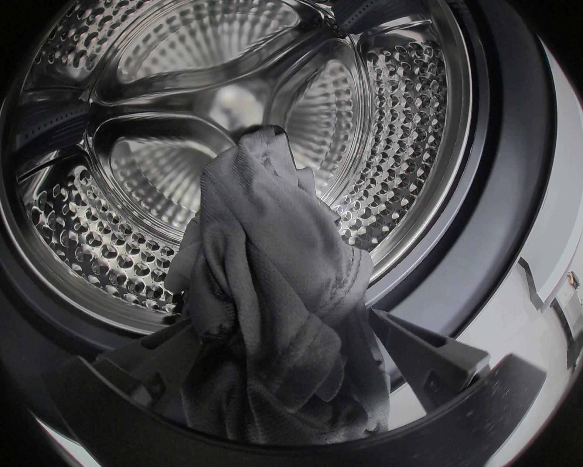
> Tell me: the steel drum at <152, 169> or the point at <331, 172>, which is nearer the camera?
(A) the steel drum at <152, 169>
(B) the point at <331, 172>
A
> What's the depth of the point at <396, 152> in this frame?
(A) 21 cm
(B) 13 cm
A
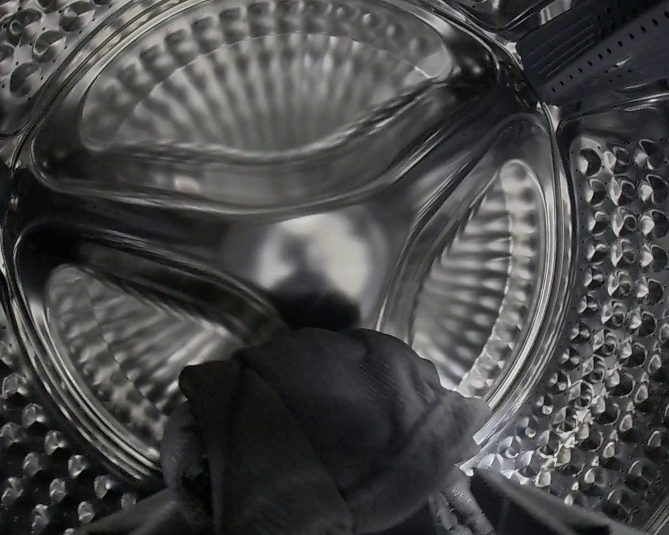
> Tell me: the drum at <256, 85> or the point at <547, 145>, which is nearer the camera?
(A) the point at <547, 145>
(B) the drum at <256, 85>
B
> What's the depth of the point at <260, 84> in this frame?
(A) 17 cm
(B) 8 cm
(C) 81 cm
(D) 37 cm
A
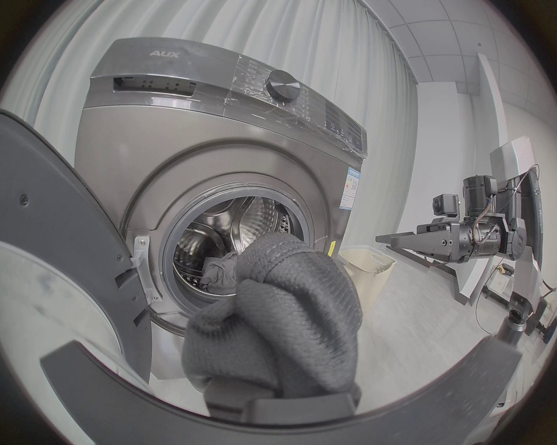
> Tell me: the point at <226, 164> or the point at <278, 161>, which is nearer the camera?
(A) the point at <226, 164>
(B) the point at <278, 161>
A
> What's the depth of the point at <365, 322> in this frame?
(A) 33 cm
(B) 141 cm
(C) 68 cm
C
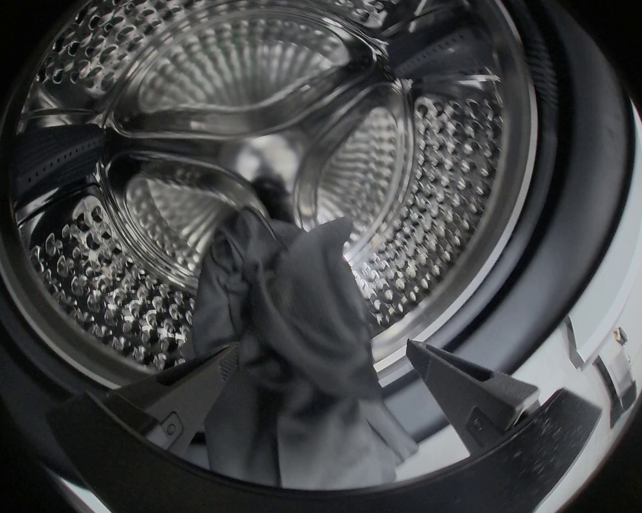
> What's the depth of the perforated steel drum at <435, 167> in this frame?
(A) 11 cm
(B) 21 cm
B
